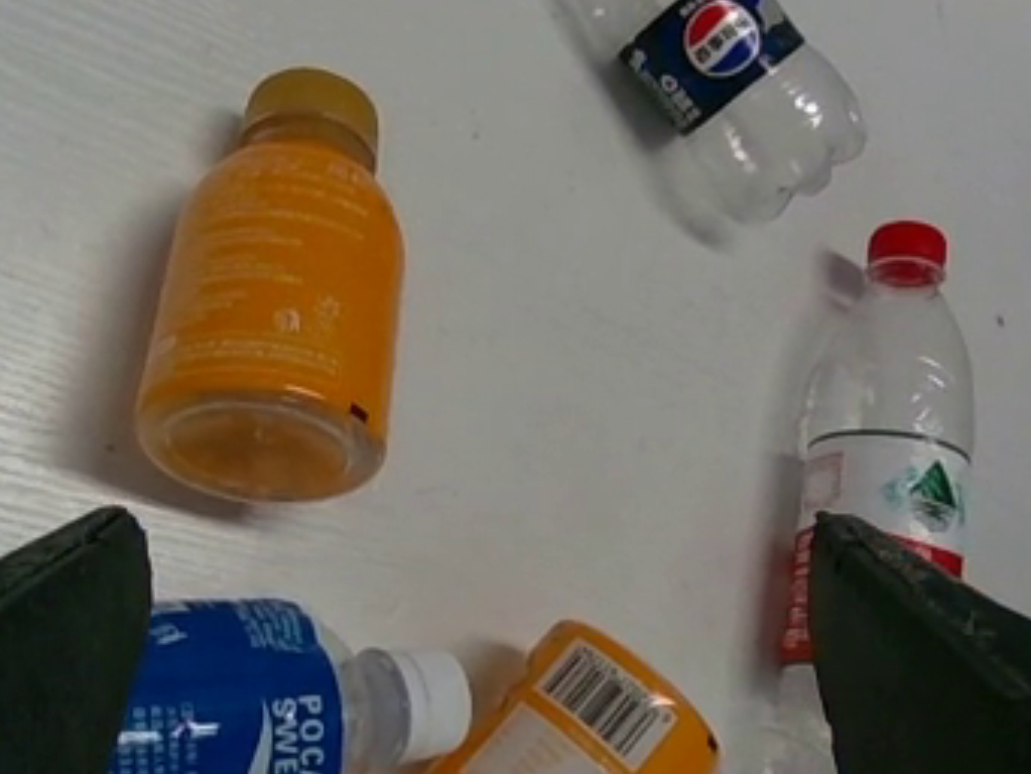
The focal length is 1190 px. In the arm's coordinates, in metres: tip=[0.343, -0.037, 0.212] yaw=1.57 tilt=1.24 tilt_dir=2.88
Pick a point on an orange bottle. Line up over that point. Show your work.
Orange bottle: at (267, 379)
Going straight down, the gripper lands at: (29, 630)
Gap right in the image ≈ 0.027 m
Gap up in the image ≈ 0.055 m
Image right, in the arm's axes = (cos(yaw), sin(yaw)) = (cos(1.57), sin(1.57)) = (0.001, 1.000)
Image up, in the arm's axes = (-sin(yaw), cos(yaw)) = (-1.000, 0.001)
Move = gap right · image right + gap up · image up = 0.027 · (0.001, 1.000) + 0.055 · (-1.000, 0.001) = (-0.055, 0.027) m
New position = tip + move = (0.343, -0.037) + (-0.055, 0.027) = (0.288, -0.010) m
Length of the move = √((-0.055)² + 0.027²) = 0.061 m
Already lined up (within 0.02 m)? 0.061 ≥ 0.02, so no
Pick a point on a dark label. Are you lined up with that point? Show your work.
Dark label: at (724, 31)
Going straight down, the gripper lands at: (29, 630)
Gap right in the image ≈ 0.196 m
Gap up in the image ≈ 0.215 m
Image right, in the arm's axes = (cos(yaw), sin(yaw)) = (cos(1.57), sin(1.57)) = (0.001, 1.000)
Image up, in the arm's axes = (-sin(yaw), cos(yaw)) = (-1.000, 0.001)
Move = gap right · image right + gap up · image up = 0.196 · (0.001, 1.000) + 0.215 · (-1.000, 0.001) = (-0.215, 0.196) m
New position = tip + move = (0.343, -0.037) + (-0.215, 0.196) = (0.128, 0.159) m
Length of the move = √((-0.215)² + 0.196²) = 0.291 m
Lined up (within 0.02 m)? 0.291 ≥ 0.02, so no
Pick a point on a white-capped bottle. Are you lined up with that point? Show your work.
White-capped bottle: at (258, 724)
Going straight down, the gripper lands at: (29, 630)
Gap right in the image ≈ 0.036 m
Gap up in the image ≈ -0.023 m
Image right, in the arm's axes = (cos(yaw), sin(yaw)) = (cos(1.57), sin(1.57)) = (0.001, 1.000)
Image up, in the arm's axes = (-sin(yaw), cos(yaw)) = (-1.000, 0.001)
Move = gap right · image right + gap up · image up = 0.036 · (0.001, 1.000) + (-0.023) · (-1.000, 0.001) = (0.023, 0.036) m
New position = tip + move = (0.343, -0.037) + (0.023, 0.036) = (0.366, -0.001) m
Length of the move = √(0.023² + 0.036²) = 0.043 m
Lined up (within 0.02 m)? 0.043 ≥ 0.02, so no
